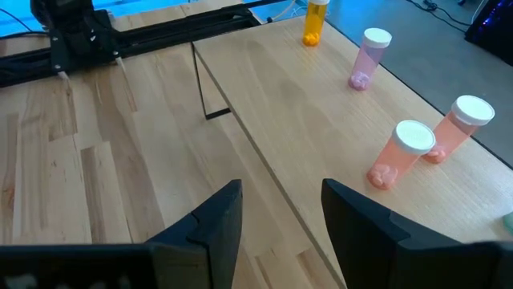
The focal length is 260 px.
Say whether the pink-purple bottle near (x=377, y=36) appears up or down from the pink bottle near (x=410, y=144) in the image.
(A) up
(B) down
(A) up
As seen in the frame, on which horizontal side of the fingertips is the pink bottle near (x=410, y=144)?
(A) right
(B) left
(A) right
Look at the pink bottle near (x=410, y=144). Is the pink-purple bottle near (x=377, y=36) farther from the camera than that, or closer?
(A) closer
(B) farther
(B) farther
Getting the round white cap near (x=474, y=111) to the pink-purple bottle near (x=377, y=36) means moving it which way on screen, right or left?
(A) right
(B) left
(B) left
